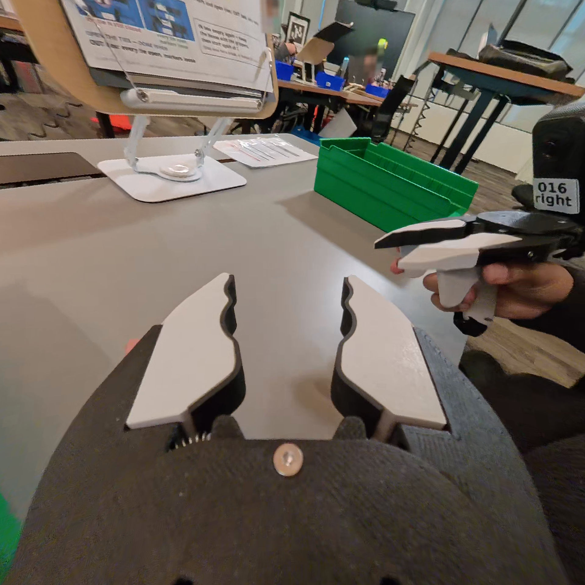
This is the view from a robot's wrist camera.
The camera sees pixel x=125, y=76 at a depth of 27.7 cm.
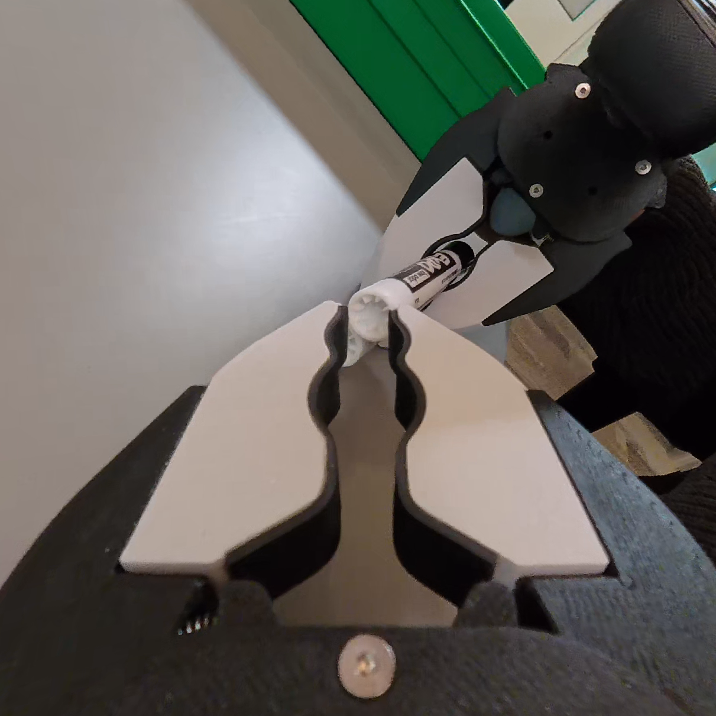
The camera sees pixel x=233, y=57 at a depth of 29.2 cm.
